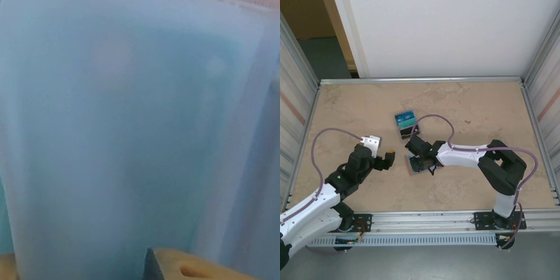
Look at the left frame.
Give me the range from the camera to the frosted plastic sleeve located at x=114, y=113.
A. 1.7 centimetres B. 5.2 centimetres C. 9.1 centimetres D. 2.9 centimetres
C. 9.1 centimetres
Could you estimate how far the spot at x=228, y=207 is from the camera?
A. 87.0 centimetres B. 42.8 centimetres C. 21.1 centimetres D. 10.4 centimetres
D. 10.4 centimetres
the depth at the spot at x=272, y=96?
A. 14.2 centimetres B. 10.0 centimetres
B. 10.0 centimetres
